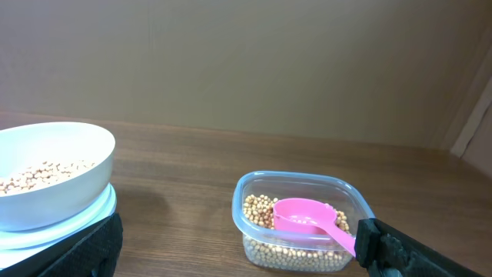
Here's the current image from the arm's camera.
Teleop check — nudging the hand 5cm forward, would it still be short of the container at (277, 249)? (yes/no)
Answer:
yes
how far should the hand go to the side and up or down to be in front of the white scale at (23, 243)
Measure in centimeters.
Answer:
22cm to the left, then 13cm down
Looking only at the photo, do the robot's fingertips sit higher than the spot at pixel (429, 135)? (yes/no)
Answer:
no
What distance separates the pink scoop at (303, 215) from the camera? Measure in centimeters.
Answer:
approx. 32cm
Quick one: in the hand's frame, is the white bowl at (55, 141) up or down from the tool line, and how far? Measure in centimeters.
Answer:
8cm down
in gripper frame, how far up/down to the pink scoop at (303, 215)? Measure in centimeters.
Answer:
15cm down
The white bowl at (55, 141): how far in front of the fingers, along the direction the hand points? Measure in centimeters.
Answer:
approx. 25cm
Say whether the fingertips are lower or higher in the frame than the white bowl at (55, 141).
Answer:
lower
